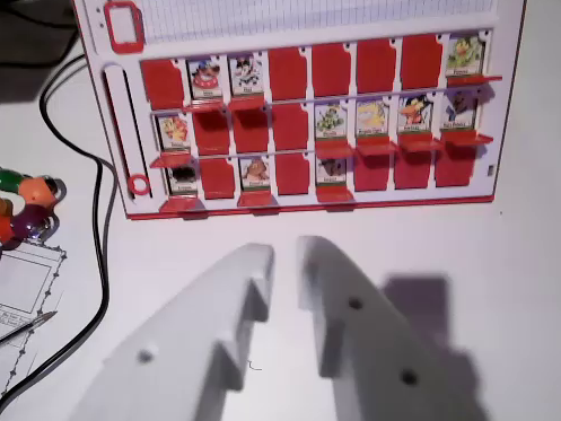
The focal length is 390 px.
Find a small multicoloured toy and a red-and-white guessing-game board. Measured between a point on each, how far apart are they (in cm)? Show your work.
Small multicoloured toy: pixel (22, 207), depth ≈ 37.1 cm
Red-and-white guessing-game board: pixel (306, 121), depth ≈ 30.3 cm
Difference across the image ≈ 26.8 cm
Depth difference = 37.1 − 30.3 = 6.8 cm
Total distance = √(difference across the image² + depth difference²) = √(26.8² + 6.8²) = 27.6 cm
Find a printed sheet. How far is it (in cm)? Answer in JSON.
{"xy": [1, 313], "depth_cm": 33.7}
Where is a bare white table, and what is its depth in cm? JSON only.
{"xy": [554, 290], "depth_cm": 29.3}
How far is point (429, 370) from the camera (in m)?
0.060
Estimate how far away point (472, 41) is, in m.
0.274
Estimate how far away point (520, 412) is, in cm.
26.6
